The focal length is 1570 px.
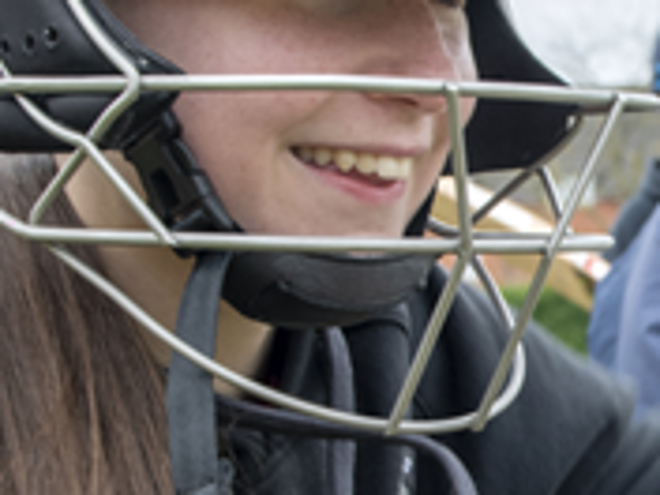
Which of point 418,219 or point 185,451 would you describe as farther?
point 418,219

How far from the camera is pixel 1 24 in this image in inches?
53.8

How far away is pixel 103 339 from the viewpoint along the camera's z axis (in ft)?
4.73

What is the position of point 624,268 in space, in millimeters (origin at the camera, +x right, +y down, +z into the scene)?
(606, 43, 3194)

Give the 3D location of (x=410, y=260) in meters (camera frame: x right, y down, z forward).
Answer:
(0.07, 0.01, 1.40)

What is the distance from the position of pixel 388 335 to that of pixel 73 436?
0.40m

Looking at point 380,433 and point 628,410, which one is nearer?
point 380,433

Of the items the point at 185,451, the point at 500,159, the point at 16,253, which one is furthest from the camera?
the point at 500,159

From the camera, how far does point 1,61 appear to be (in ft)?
4.59

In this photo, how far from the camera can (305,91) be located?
1.32 metres

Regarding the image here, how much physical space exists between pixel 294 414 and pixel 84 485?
207 millimetres

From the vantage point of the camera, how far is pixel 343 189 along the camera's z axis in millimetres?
1358

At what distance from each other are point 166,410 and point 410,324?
421 mm

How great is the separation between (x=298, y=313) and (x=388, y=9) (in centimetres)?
28

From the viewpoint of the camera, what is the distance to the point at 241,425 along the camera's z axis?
4.91 feet

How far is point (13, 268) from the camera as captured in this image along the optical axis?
1.46m

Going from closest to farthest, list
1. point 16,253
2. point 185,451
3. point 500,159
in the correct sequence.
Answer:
point 185,451 → point 16,253 → point 500,159

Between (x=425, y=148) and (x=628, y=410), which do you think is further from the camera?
(x=628, y=410)

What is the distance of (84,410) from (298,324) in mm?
196

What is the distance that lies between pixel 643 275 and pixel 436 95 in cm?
123

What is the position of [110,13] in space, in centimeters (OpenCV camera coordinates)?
(-18, -20, 135)

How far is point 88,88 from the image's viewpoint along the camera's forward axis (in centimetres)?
125

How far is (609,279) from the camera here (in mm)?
3222
